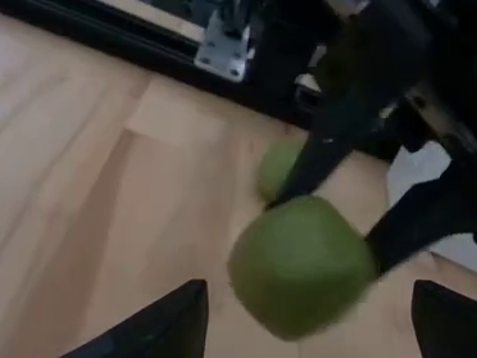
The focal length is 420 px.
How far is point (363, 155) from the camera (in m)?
0.463
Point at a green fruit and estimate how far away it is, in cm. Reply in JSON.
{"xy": [282, 154], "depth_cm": 31.7}
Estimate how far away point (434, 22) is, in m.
0.144
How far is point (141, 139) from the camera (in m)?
0.318
